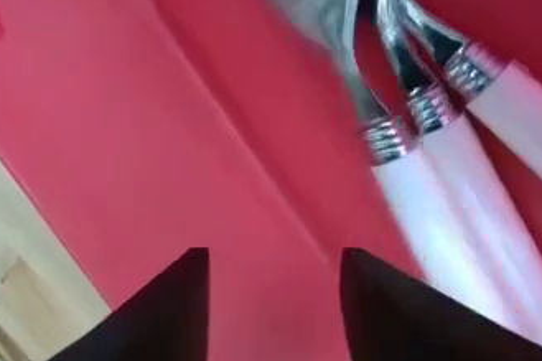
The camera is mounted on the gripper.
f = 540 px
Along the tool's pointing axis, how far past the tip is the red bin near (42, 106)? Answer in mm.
27 millimeters.

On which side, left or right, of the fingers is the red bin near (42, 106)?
Left.

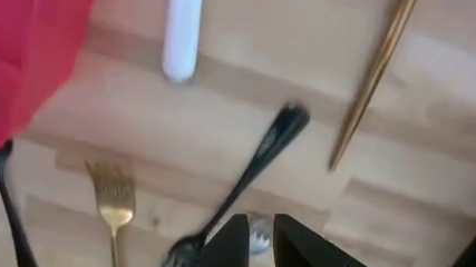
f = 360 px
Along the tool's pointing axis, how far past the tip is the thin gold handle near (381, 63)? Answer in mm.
106 millimeters.

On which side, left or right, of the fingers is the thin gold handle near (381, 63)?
Right.

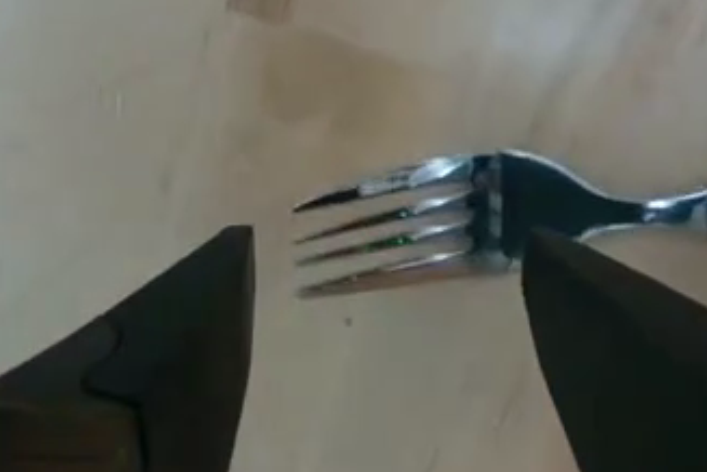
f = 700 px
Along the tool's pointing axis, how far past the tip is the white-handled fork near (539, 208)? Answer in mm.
21 millimeters.

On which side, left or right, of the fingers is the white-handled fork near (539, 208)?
Right.

